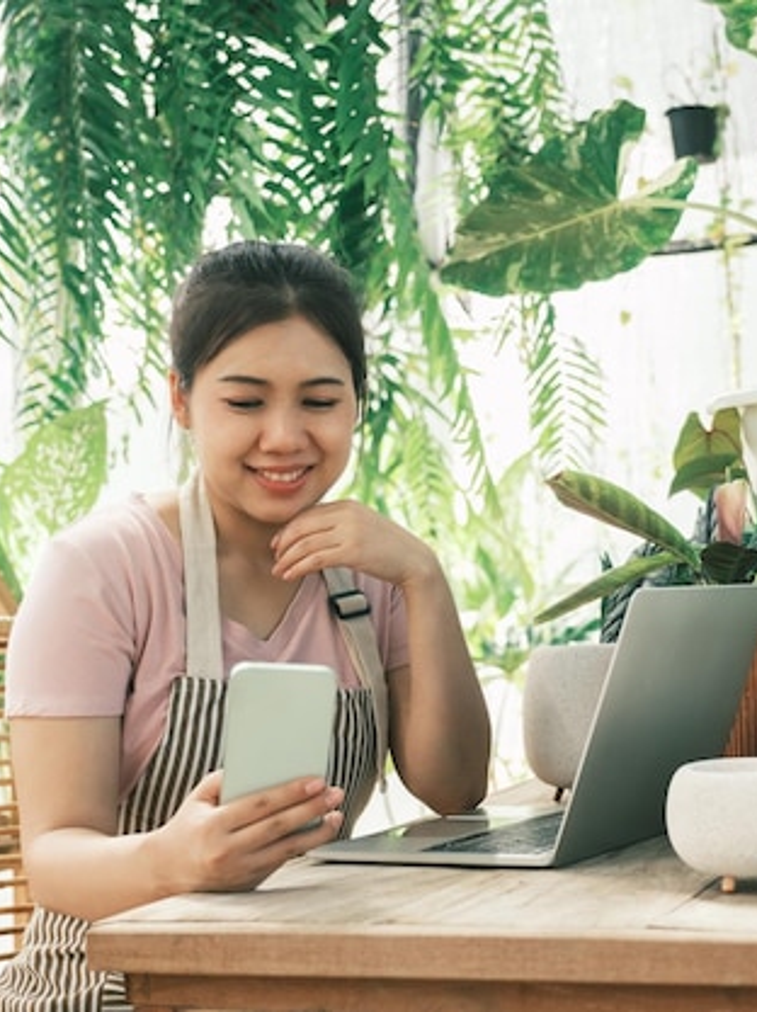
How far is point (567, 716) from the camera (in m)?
1.291
